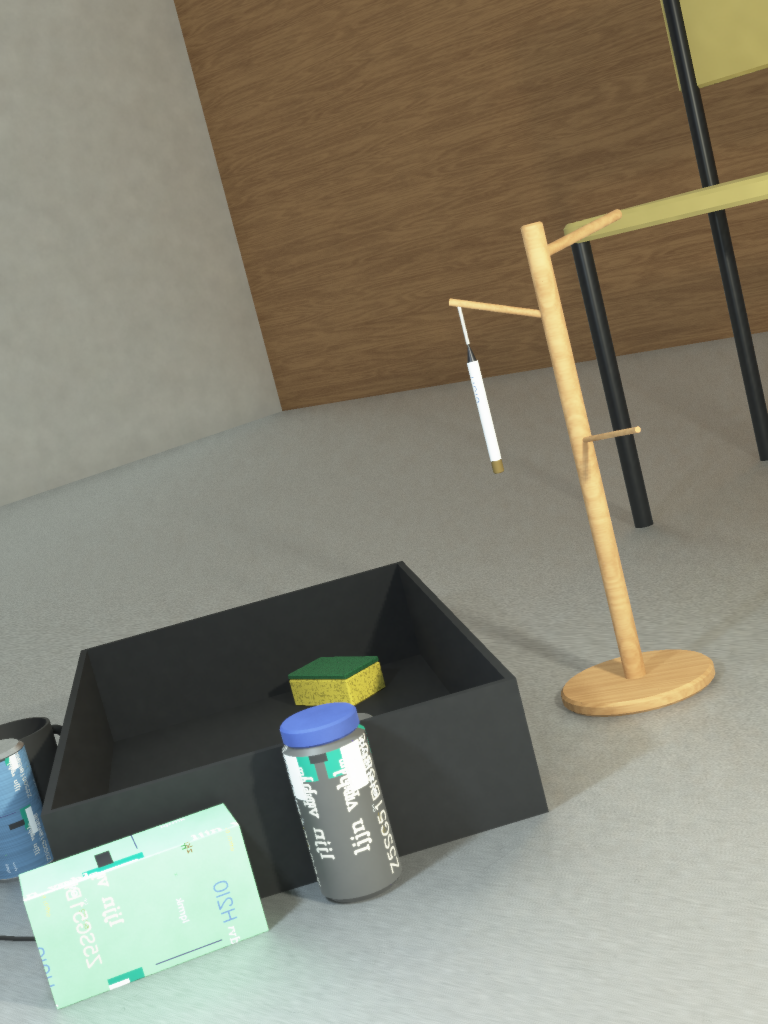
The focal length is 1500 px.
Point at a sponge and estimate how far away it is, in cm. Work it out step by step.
Position in the image: (337, 680)
Edge pixels: (290, 683), (383, 679)
Size in pixels = √((383 − 290)² + (683 − 679)²) = 93 px
Actual size ≈ 10.9 cm
Distance = focal length × actual size ÷ size in pixels = 1500 × 10.9 ÷ 93 = 175.8 cm
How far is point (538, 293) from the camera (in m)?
1.442
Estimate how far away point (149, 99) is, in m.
5.511
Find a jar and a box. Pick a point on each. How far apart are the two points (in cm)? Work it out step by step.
Jar: at (340, 802), depth ≈ 115.9 cm
Box: at (142, 904), depth ≈ 113.5 cm
Difference in the image plane ≈ 16.6 cm
Depth difference = 115.9 − 113.5 = 2.4 cm
Straight-line distance = √(difference in the image plane² + depth difference²) = √(16.6² + 2.4²) = 16.8 cm
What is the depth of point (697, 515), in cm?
222.0
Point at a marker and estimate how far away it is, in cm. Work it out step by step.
Position in the image: (484, 412)
Edge pixels: (468, 344), (499, 472)
Size in pixels = √((499 − 468)² + (472 − 344)²) = 132 px
Actual size ≈ 13.1 cm
Distance = focal length × actual size ÷ size in pixels = 1500 × 13.1 ÷ 132 = 148.9 cm
